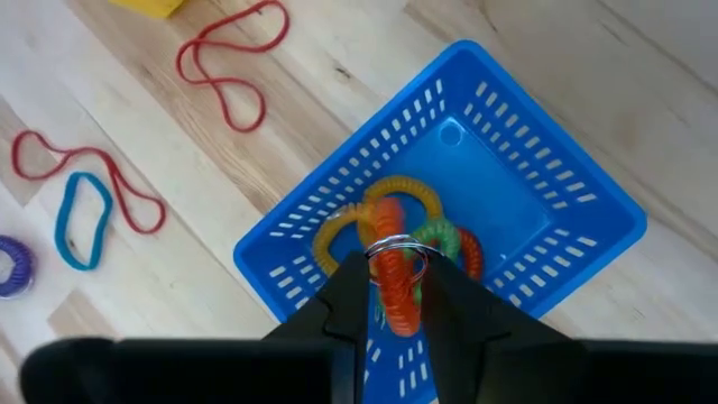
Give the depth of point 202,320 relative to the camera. 24.6 centimeters
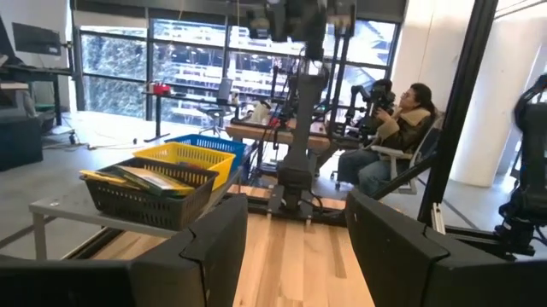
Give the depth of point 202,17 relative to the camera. 421.9 centimeters
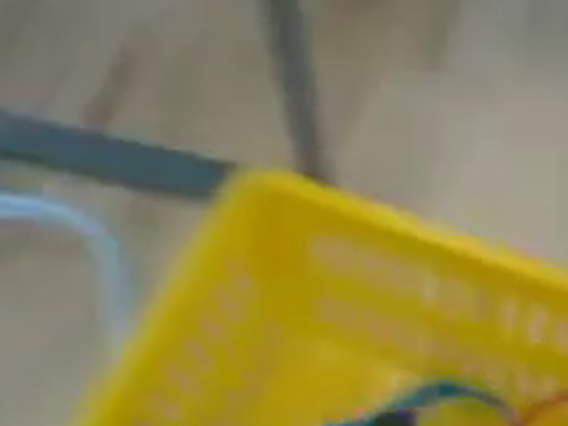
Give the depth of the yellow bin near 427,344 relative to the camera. 22.0 centimeters
